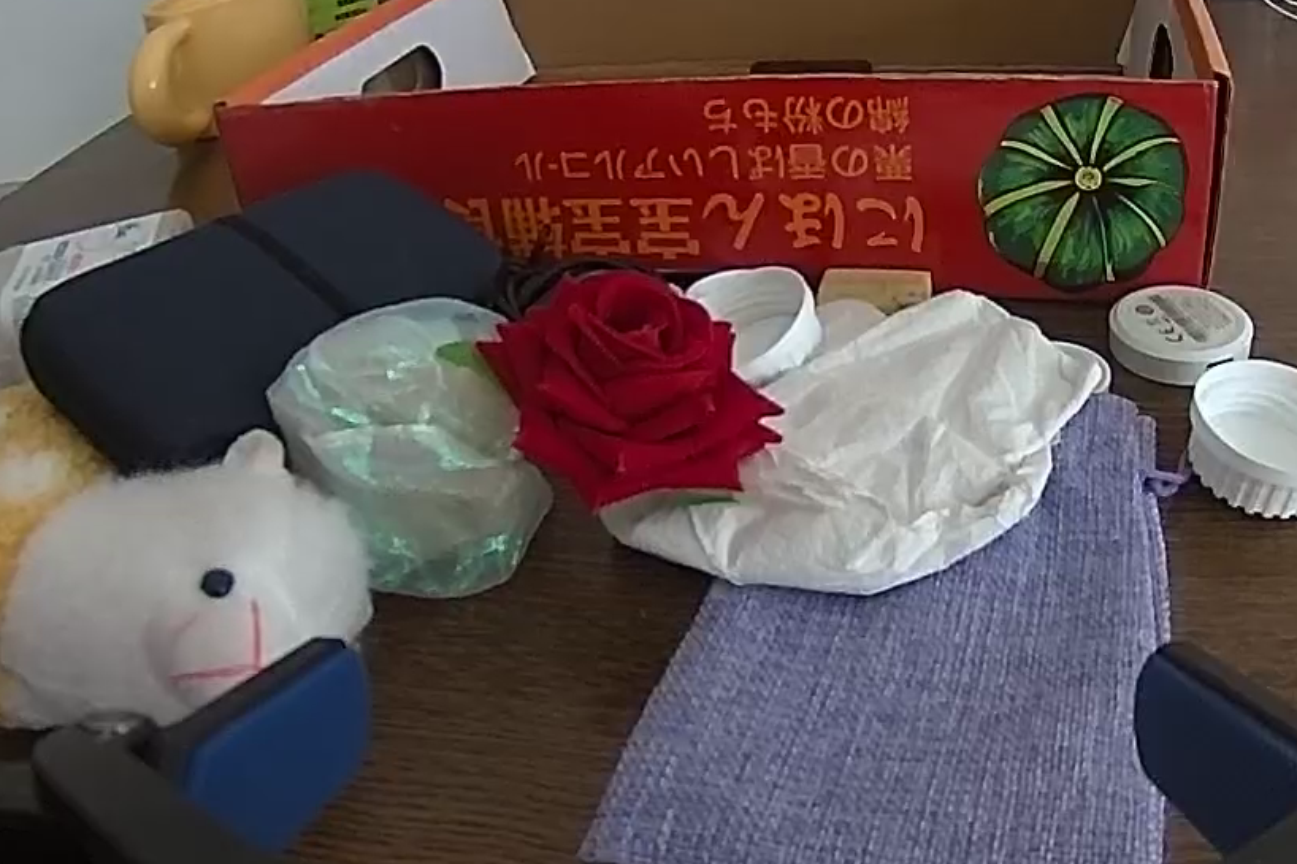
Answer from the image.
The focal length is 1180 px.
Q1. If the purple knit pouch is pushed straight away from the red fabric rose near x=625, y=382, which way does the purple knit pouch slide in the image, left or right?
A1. Right

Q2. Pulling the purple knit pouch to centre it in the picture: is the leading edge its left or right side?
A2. Left

